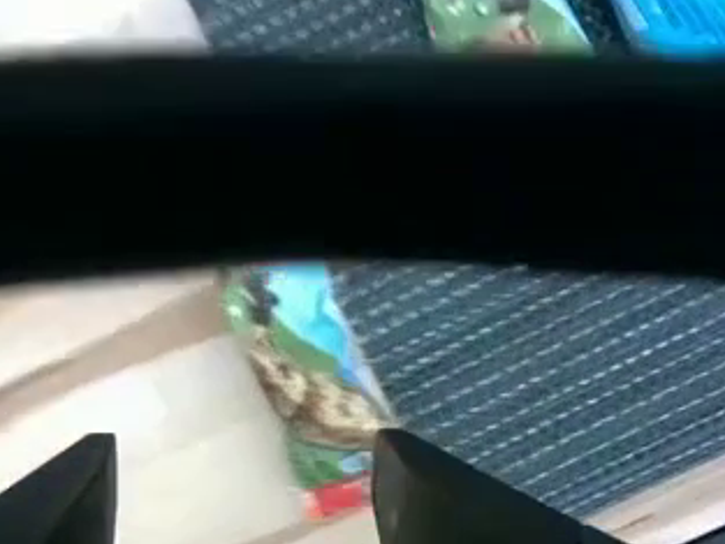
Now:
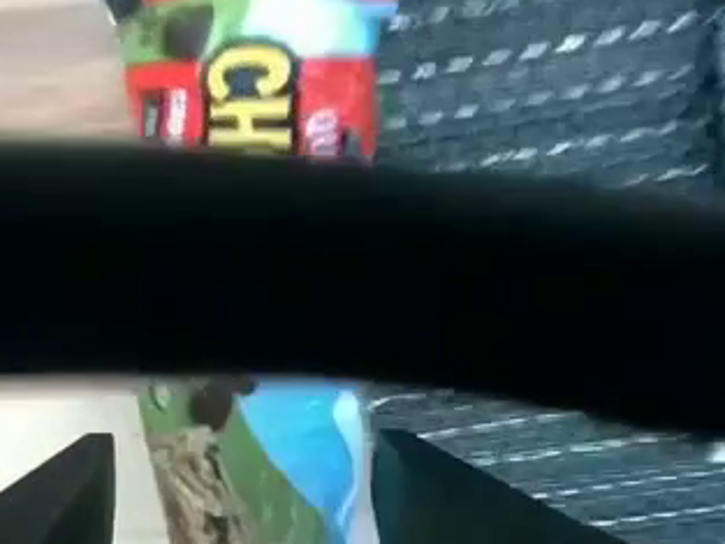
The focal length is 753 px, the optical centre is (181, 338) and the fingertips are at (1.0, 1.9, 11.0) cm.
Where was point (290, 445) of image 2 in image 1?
[308, 330]
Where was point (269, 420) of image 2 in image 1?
[292, 317]
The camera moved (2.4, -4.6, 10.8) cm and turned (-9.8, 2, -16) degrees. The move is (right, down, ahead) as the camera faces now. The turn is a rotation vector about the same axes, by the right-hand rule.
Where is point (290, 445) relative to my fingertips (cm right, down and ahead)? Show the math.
Same point in image 1: (308, 330)
Lens distortion: small
Without the rotation = (308, 330) rotated by (9.8, -2, 16) degrees = (298, 234)
Shift in y = 234 − 445 = -211 px
Pixels from centre = 234 − 338 = -104 px
Depth = (focal length × move down − pixels from centre × move ahead) ÷ shift = (753 × (-4.6) − (-104) × 10.8) ÷ (-211) = (-3463.8 − (-1123.2)) ÷ (-211) = -2340.6 ÷ (-211) = 11.1 cm
Right of the camera = (x − centre x) × depth ÷ focal length = (290 − 181) × 11.1 ÷ 753 = 1.6 cm
Down from the camera = (y − centre y) × depth ÷ focal length = (445 − 338) × 11.1 ÷ 753 = 1.6 cm
Offset = (right, down, depth) − fingertips = (1.6, 1.6, 11.1) − (1.0, 1.9, 11.0) = (0.6, -0.3, 0.1) cm
If I closed now, would that point be between the fingertips? yes
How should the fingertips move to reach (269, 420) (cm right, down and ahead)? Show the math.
Same point in image 1: (292, 317)
Lens distortion: small
Without the rotation = (292, 317) rotated by (9.8, -2, 16) degrees = (287, 217)
Shift in y = 217 − 420 = -203 px
Pixels from centre = 217 − 338 = -121 px
Depth = (focal length × move down − pixels from centre × move ahead) ÷ shift = (753 × (-4.6) − (-121) × 10.8) ÷ (-203) = (-3463.8 − (-1306.8)) ÷ (-203) = -2157 ÷ (-203) = 10.6 cm
Right of the camera = (x − centre x) × depth ÷ focal length = (269 − 181) × 10.6 ÷ 753 = 1.2 cm
Down from the camera = (y − centre y) × depth ÷ focal length = (420 − 338) × 10.6 ÷ 753 = 1.2 cm
Offset = (right, down, depth) − fingertips = (1.2, 1.2, 10.6) − (1.0, 1.9, 11.0) = (0.2, -0.7, -0.4) cm
If I closed now, would that point be between the fingertips? yes
